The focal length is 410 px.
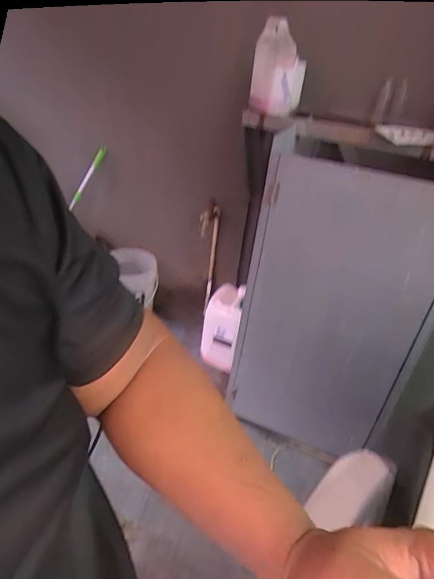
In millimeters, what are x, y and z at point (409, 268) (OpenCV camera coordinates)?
(579, -63, 1241)

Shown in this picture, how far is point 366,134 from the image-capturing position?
1370mm

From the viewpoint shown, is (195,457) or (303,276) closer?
(195,457)

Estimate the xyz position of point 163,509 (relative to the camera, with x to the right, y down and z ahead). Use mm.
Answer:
(-182, 748, 1401)

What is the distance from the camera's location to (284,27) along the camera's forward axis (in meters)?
1.246

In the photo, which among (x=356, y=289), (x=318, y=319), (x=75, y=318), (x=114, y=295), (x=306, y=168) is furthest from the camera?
(x=318, y=319)

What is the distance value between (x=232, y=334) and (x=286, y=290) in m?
0.441

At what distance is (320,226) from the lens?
1.327 meters

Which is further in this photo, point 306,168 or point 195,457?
point 306,168

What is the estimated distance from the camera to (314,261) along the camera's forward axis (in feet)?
4.692

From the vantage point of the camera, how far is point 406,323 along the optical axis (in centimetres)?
131.6

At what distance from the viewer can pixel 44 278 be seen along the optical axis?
25.3cm

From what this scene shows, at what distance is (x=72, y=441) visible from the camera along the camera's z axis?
0.910 feet

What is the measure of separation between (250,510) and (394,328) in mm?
1168

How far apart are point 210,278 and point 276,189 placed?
89.6 centimetres

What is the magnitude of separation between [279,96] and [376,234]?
56.4 cm

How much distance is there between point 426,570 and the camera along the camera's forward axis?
228mm

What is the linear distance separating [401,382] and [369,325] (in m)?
0.219

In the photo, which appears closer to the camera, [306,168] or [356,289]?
[306,168]

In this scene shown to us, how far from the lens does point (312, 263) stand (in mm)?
1436

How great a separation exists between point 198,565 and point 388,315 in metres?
1.000

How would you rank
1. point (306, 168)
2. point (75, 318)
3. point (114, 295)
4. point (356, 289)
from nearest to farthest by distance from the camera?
1. point (75, 318)
2. point (114, 295)
3. point (306, 168)
4. point (356, 289)

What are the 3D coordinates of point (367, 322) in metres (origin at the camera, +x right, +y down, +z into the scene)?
(0.509, 0.112, 1.392)
